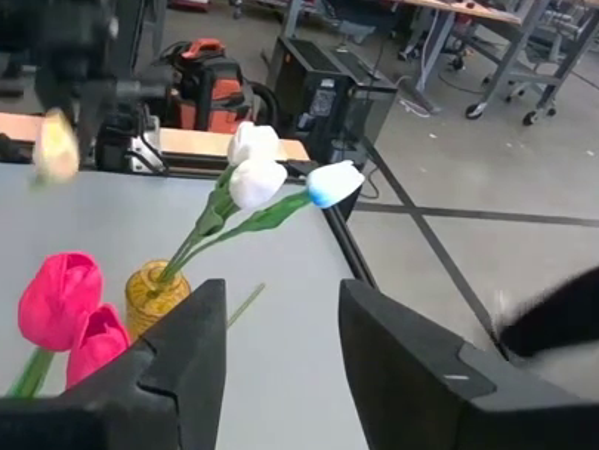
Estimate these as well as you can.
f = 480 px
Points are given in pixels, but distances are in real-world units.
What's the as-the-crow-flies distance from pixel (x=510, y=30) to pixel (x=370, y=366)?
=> My estimate is 4.06 meters.
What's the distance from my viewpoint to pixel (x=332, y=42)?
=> It's about 3.49 meters away.
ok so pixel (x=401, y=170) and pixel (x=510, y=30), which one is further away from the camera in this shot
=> Pixel (x=510, y=30), by depth.
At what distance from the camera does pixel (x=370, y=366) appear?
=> Depth: 0.09 meters.
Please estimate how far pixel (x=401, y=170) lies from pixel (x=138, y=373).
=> Roughly 2.90 meters in a straight line.
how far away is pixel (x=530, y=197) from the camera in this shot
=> Roughly 3.07 meters from the viewpoint.
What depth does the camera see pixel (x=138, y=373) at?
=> Depth: 0.06 meters.
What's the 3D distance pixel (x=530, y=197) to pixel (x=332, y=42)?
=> roughly 1.68 meters
